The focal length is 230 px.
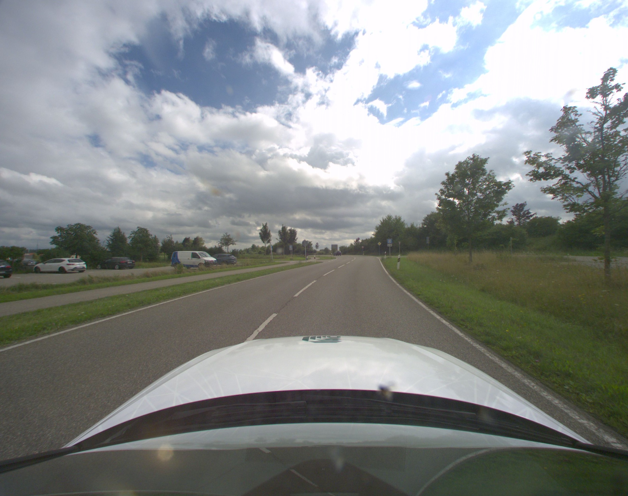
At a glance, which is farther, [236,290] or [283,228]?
[283,228]

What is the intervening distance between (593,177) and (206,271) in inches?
1003

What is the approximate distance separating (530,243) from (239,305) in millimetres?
43482

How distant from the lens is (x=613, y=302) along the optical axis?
5.36 meters

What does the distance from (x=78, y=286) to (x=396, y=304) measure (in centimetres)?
1657

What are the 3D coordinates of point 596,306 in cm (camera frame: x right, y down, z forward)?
(616, 132, 520)

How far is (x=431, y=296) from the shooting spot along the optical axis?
6827 mm

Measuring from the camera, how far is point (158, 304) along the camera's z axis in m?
6.55

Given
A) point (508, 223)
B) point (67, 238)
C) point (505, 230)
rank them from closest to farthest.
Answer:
point (67, 238)
point (505, 230)
point (508, 223)

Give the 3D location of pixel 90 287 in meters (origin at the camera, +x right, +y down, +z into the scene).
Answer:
(-10.93, 1.93, 11.28)

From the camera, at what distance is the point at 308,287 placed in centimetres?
914

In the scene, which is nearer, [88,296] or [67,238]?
[88,296]

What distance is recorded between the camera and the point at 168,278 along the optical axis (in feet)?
50.5

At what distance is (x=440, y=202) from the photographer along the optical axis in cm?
1645

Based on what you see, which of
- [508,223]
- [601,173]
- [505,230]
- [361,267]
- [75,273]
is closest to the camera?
[601,173]

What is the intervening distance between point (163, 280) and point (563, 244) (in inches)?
1688

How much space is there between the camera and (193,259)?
24.4 m

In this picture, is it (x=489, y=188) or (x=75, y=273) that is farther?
(x=75, y=273)

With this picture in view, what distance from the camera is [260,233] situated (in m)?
51.3

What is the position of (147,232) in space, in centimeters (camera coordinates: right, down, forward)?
(-2343, -192, 3227)

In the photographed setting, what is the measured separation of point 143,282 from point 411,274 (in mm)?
15240

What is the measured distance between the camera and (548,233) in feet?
121

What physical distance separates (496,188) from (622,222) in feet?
76.6
